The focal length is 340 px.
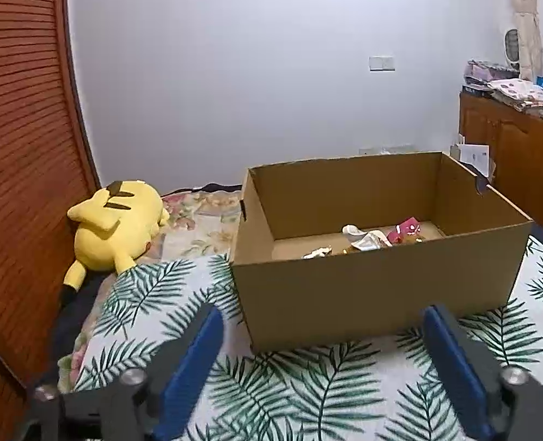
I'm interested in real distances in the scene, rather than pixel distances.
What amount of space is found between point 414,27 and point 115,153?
6.836 ft

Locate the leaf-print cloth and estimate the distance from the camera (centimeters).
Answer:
(284, 403), 28.1 centimeters

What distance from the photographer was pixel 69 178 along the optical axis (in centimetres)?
93.9

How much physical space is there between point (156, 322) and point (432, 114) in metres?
2.199

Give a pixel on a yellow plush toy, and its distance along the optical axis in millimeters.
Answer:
[121, 224], 945 millimeters

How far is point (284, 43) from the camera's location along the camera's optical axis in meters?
1.775

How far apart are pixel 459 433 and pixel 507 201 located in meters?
0.255

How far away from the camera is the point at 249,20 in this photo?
5.573ft

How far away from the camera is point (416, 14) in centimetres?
168.2

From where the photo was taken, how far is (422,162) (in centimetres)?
47.4

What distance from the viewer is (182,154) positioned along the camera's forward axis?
6.785 feet

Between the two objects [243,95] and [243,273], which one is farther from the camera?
[243,95]

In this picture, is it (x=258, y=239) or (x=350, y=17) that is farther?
(x=350, y=17)

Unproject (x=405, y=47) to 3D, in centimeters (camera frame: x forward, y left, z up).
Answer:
(179.1, -80.6, 110.3)

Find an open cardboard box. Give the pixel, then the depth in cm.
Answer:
[371, 289], 29.6 cm

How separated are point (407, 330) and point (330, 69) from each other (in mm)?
1859

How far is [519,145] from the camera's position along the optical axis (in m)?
1.423

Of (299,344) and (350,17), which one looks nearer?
(299,344)

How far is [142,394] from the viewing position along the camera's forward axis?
7.9 cm

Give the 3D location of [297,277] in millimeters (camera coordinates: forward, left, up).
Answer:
(285, -21, -49)
